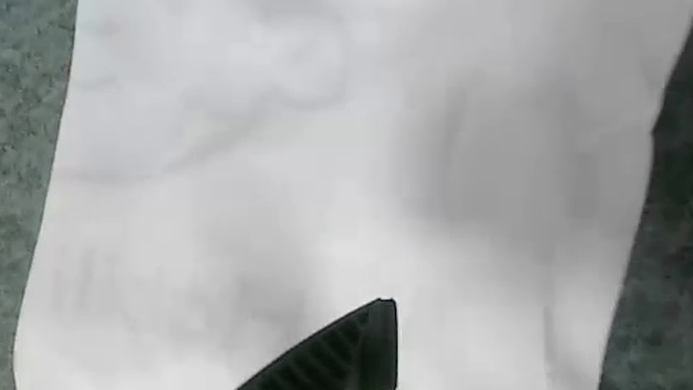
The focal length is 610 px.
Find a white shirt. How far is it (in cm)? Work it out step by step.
Position in the image: (342, 179)
Opposite edges: (51, 179), (621, 282)
Apparent span = √((621 − 51)² + (282 − 179)²) = 579 px
Real span ≈ 17.5 cm
Depth = focal length × real span / apparent span = 610 × 17.5 / 579 = 18.4 cm
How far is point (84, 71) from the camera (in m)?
0.188
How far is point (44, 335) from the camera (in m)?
0.195
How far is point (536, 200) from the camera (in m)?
0.157
